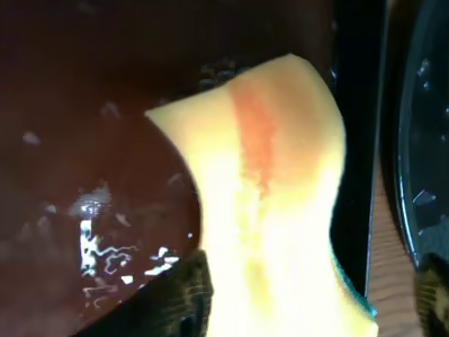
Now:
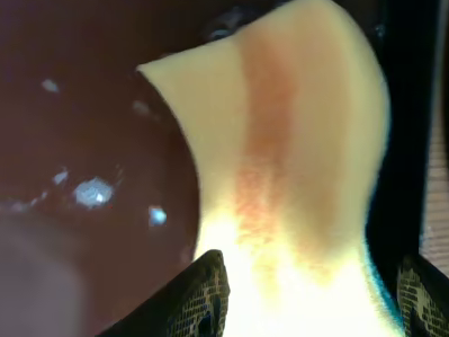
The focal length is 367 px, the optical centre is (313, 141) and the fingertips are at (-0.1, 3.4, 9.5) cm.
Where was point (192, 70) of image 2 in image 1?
[192, 113]
